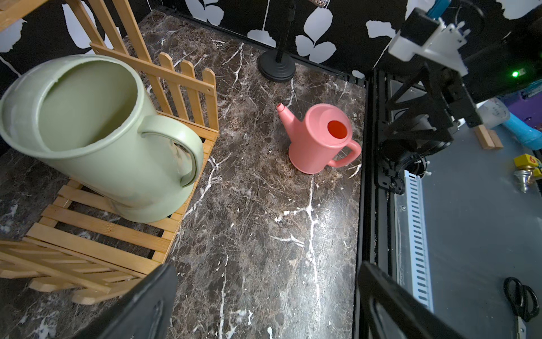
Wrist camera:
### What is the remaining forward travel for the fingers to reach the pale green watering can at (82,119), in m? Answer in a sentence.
Along the tool axis, the pale green watering can at (82,119) sits beyond the tool tip by 0.146 m.

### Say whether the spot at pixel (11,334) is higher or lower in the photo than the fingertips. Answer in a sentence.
In the photo, the spot at pixel (11,334) appears lower than the fingertips.

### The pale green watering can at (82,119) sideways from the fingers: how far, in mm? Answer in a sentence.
In the left-right direction, the pale green watering can at (82,119) is displaced from the claw by 204 mm left.

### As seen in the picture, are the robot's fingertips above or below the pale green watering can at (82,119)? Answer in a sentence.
In the picture, the robot's fingertips are below the pale green watering can at (82,119).

